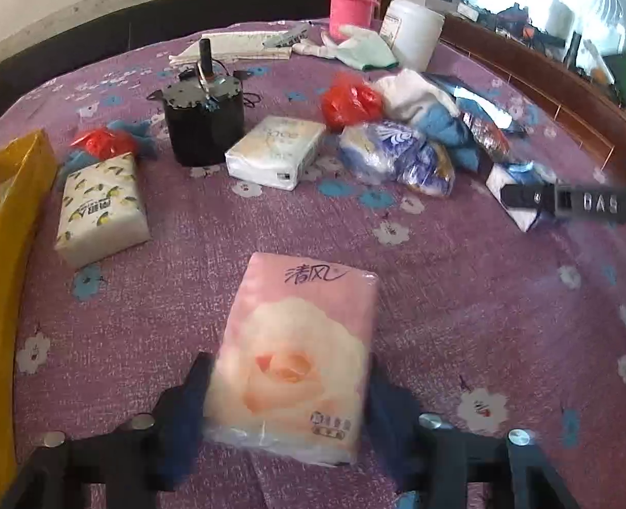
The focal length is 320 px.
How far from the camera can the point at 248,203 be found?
0.185 m

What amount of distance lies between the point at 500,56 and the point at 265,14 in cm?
103.3

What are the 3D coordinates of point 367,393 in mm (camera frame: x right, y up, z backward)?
(18, -44, -94)

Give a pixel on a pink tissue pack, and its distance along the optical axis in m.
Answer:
(296, 358), 0.097 m

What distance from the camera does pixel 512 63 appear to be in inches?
28.59

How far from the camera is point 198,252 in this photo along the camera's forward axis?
15.8cm

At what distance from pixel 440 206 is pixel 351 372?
0.145 metres

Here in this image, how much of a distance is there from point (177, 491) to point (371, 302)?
0.103 m

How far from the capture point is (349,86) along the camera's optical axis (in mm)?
238

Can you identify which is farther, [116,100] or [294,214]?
[116,100]

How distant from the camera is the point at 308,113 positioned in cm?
27.0

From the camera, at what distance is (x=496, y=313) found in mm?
146

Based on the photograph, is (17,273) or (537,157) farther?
(537,157)

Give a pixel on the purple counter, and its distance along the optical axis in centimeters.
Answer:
(468, 292), 15.4 centimeters

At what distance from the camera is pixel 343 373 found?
0.312ft

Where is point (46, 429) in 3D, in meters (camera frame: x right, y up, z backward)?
(-0.118, -0.076, -0.086)

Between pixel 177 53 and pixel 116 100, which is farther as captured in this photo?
pixel 177 53

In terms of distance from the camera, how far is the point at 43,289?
132mm

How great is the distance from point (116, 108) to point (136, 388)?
1.056 feet
